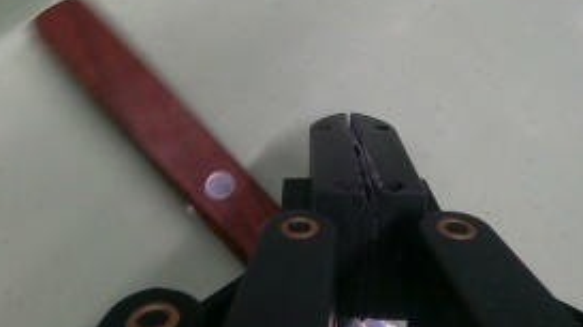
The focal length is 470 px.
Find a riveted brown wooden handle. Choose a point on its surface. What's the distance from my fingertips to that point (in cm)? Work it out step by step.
Where the fingertips would meet: pixel (347, 155), depth ~ 11.4 cm
Riveted brown wooden handle: pixel (122, 86), depth ~ 11.4 cm
Ahead = object depth - fingertip depth = 11.4 - 11.4 = 0.0 cm
Right of the fingertips ~ -5.5 cm
Down from the fingertips ~ -1.7 cm
Straight-line distance = sqrt(ahead**2 + right**2 + down**2) = sqrt(0.0**2 + (-5.5)**2 + (-1.7)**2) = 5.8 cm
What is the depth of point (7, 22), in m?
0.118
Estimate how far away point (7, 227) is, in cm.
10.1
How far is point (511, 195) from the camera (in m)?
0.121
